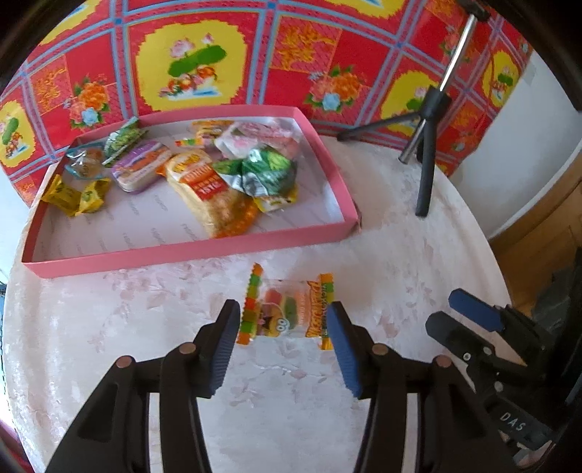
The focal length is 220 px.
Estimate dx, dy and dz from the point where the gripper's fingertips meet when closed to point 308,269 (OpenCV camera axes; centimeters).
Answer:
(2.0, -1.8, 3.6)

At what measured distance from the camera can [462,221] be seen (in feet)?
0.816

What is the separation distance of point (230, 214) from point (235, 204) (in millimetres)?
10

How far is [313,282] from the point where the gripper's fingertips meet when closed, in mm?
25

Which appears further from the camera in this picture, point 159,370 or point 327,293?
point 327,293

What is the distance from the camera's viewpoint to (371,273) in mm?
176

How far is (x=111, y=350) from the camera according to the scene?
0.352 ft

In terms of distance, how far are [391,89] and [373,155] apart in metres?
0.100

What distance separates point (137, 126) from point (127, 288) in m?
0.184

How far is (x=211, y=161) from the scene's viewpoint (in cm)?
17.1

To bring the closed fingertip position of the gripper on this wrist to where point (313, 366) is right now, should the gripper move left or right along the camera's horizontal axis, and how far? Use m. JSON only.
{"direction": "right", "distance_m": 0.021}

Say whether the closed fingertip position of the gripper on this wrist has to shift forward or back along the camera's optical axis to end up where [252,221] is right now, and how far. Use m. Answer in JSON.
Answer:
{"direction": "forward", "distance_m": 0.039}

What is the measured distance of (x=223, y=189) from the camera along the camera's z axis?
0.524 feet

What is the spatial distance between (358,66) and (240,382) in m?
0.319

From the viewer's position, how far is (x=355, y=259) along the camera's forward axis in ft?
0.589

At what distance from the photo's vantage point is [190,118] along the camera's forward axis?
0.206m

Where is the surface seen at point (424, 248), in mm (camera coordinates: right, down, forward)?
(153, 1, 205)

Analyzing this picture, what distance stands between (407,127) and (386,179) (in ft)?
0.383

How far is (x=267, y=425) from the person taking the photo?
0.108 meters

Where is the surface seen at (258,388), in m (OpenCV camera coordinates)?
(-0.015, 0.088, 0.120)

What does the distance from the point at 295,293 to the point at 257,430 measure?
3.73 inches

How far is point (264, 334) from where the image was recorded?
122mm

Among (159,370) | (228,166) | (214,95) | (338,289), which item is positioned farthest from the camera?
(214,95)

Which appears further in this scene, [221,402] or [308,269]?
[308,269]

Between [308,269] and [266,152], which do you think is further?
[308,269]

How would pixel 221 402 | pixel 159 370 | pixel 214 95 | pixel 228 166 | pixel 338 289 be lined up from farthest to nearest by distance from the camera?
pixel 214 95, pixel 338 289, pixel 228 166, pixel 221 402, pixel 159 370

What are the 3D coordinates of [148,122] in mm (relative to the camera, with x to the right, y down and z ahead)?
(-152, -143, 190)
